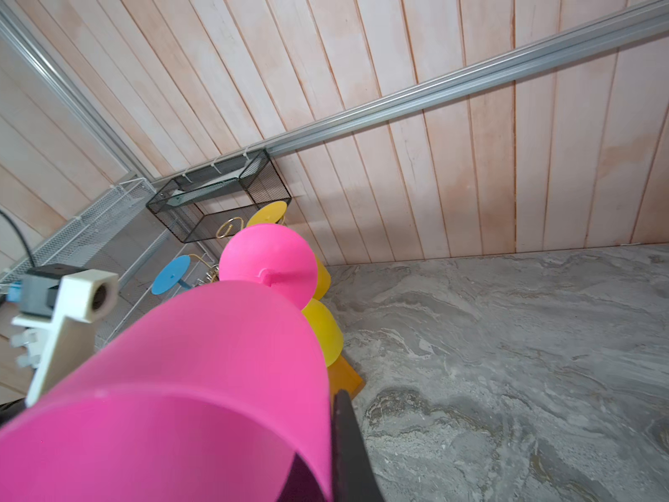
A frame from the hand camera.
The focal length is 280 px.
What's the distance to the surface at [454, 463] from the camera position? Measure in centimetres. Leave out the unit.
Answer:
43.0
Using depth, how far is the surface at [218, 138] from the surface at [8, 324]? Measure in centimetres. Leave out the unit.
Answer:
58.0
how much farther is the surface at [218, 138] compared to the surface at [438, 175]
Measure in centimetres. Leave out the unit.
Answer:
9.5
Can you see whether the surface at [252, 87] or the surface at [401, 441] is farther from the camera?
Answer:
surface at [252, 87]
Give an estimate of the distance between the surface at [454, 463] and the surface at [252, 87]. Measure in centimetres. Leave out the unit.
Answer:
72.7
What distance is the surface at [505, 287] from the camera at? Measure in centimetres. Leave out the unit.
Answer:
58.1
